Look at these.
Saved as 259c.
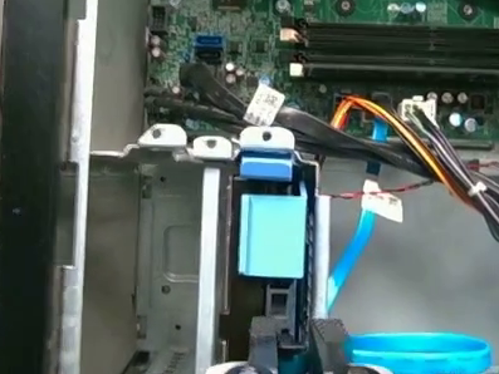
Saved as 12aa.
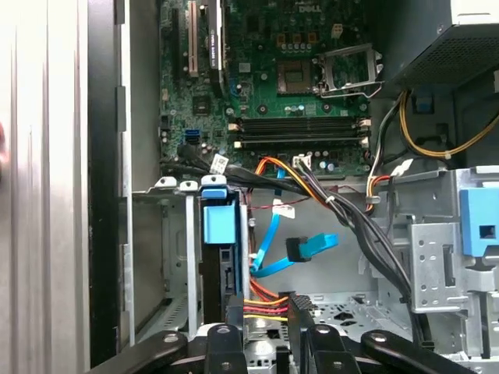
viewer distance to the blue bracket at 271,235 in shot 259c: 16.3cm
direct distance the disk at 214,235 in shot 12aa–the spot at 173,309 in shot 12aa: 14.1cm
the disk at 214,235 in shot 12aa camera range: 21.7cm
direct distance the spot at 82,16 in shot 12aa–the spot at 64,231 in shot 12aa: 27.5cm
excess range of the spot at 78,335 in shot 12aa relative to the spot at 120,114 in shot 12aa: 16.0cm
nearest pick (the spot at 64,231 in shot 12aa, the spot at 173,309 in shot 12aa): the spot at 173,309 in shot 12aa
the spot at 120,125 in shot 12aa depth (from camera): 20.9cm
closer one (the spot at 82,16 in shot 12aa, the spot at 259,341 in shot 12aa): the spot at 259,341 in shot 12aa
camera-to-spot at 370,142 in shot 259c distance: 25.0cm
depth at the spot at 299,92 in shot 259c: 30.0cm
